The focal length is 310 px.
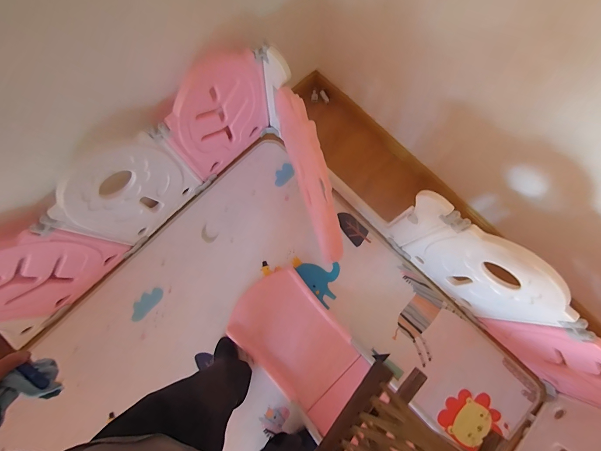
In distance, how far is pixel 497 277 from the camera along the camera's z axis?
88.6cm

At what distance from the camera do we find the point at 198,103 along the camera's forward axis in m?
0.92

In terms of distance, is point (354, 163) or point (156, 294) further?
point (354, 163)

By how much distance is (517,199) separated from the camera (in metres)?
1.12

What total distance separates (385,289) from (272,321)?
0.48 metres

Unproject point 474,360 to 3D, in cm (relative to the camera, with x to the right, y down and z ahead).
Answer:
(68.7, 53.0, 122.1)

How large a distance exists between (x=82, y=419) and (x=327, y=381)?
882mm

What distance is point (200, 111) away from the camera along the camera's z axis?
37.19 inches

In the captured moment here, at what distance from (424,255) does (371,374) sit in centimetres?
74.3

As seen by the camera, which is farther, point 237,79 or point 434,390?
point 434,390

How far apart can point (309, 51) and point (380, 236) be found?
83.9 cm

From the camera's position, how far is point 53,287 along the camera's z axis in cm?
105.5

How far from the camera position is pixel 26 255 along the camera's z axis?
2.806 ft

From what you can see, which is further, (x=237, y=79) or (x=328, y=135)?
(x=328, y=135)

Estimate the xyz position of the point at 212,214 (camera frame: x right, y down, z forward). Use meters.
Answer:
(-0.377, -0.048, 1.332)

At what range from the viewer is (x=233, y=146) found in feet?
4.24

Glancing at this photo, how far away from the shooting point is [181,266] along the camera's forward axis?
127.8 centimetres

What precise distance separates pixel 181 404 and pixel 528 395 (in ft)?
4.19

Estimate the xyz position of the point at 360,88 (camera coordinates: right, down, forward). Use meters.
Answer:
(0.256, -0.589, 1.331)

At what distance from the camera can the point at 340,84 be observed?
137.8 centimetres

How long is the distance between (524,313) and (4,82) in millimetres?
1256
